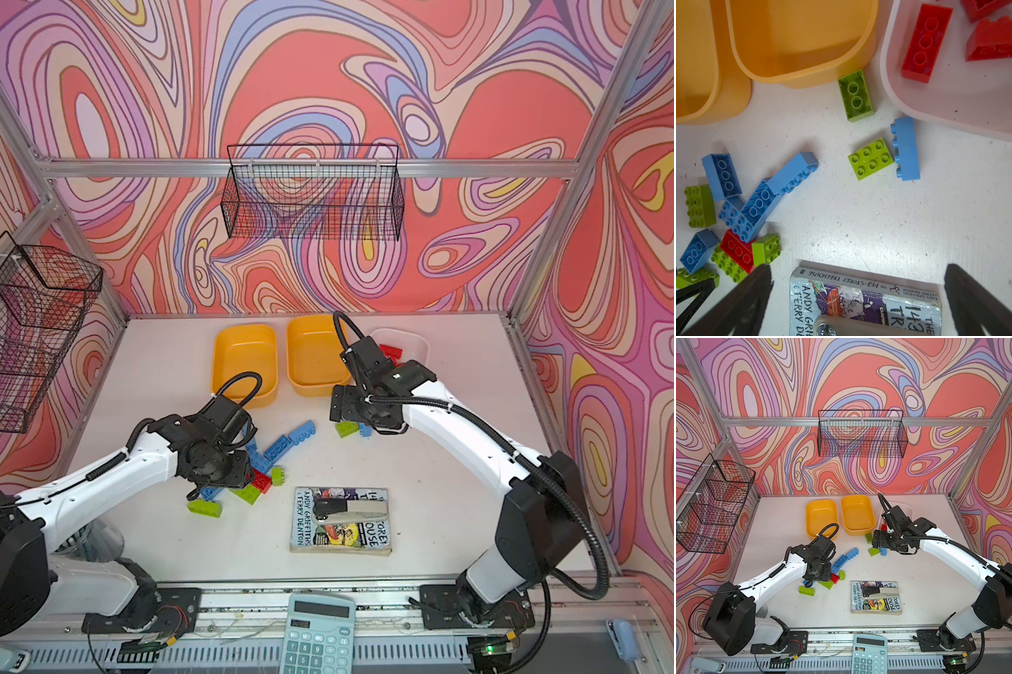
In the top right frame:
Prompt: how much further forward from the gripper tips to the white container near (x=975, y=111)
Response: 5.9in

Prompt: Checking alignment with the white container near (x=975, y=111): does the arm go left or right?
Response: Right

